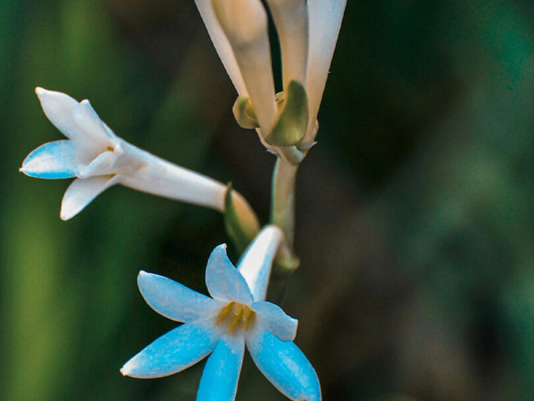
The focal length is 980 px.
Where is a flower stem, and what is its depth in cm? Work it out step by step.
Position in the image: (284, 209)
Opposite edges: (283, 158), (287, 270)
Apparent span = √((287 - 283)² + (270 - 158)²) = 112 px
Real span ≈ 2.4 cm
Distance from the camera = focal length × real span / apparent span = 980 × 2.4 / 112 = 21.0 cm
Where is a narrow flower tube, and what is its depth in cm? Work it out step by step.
Position in the image: (113, 164)
Opposite edges: (44, 144), (255, 217)
Apparent span = √((255 - 44)² + (217 - 144)²) = 223 px
Real span ≈ 4.5 cm
Distance from the camera = focal length × real span / apparent span = 980 × 4.5 / 223 = 19.8 cm
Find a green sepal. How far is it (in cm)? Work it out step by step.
Position in the image: (237, 224)
Opposite edges: (227, 184), (246, 248)
Apparent span = √((246 - 227)² + (248 - 184)²) = 67 px
Real span ≈ 1.5 cm
Distance from the camera = focal length × real span / apparent span = 980 × 1.5 / 67 = 21.9 cm
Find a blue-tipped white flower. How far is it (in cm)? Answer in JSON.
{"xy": [226, 334], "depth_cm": 18.9}
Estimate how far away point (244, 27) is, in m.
0.17
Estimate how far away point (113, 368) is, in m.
0.28
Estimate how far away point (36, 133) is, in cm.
28.4
